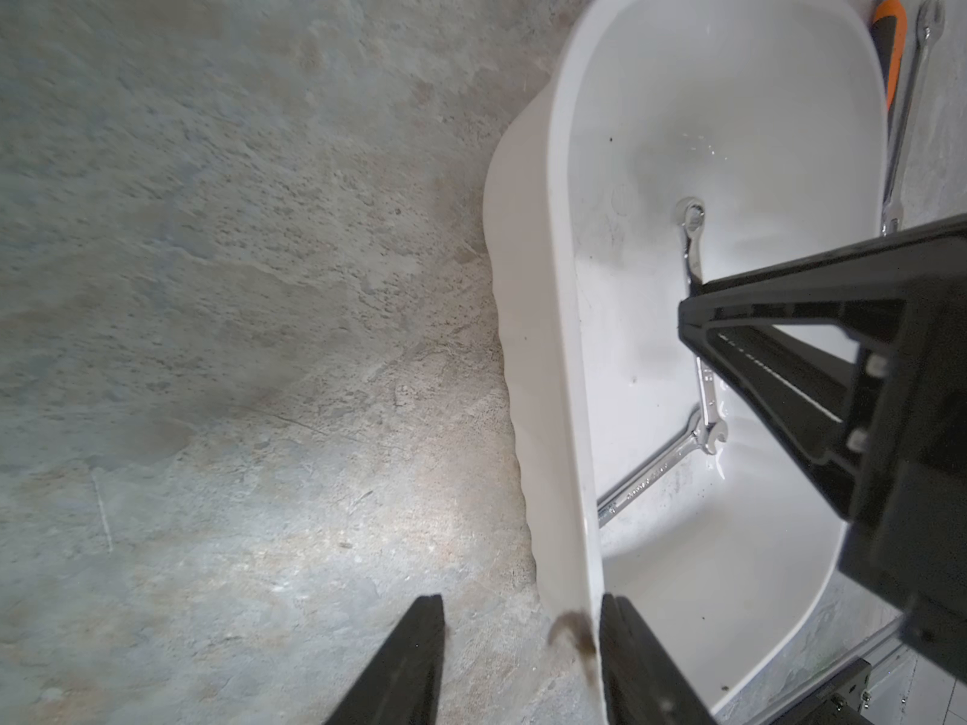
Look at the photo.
**Please say whether the wrench at pixel (929, 38) lies to the right of the robot's hand. Answer yes or no.**
Yes.

**how far left or right do the fingers have to go to be in line with the white rounded plastic storage box at pixel (720, 101)
Reply in plain English.**
I'd say 78 millimetres right.

**What's the vertical misalignment between the gripper heading and the white rounded plastic storage box at pixel (720, 101), seen in the wrist cam? Reply in plain English.**
Looks like 105 millimetres up.

**how far in front of the tool tip is the white rounded plastic storage box at pixel (720, 101), along the approach
Reply in plain English.**
132 millimetres more.

**The wrench at pixel (929, 38): does the gripper go up or down in its camera picture to point straight at it? Reply in plain English.**
In the picture, up.

